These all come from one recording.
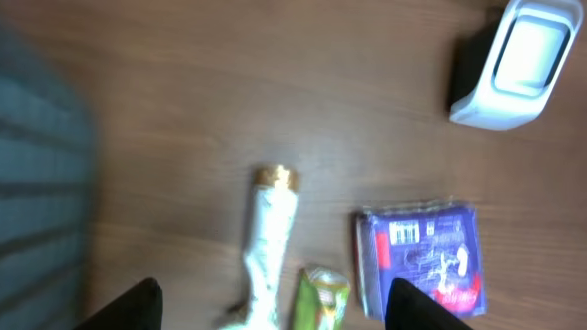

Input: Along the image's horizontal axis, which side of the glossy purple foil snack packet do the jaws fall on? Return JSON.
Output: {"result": "left"}
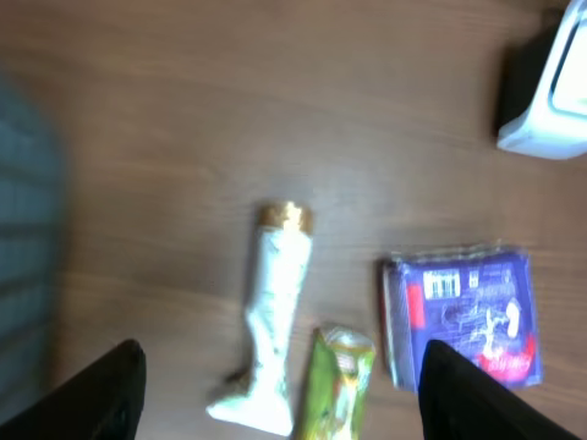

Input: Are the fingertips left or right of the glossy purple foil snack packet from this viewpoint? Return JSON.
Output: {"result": "left"}
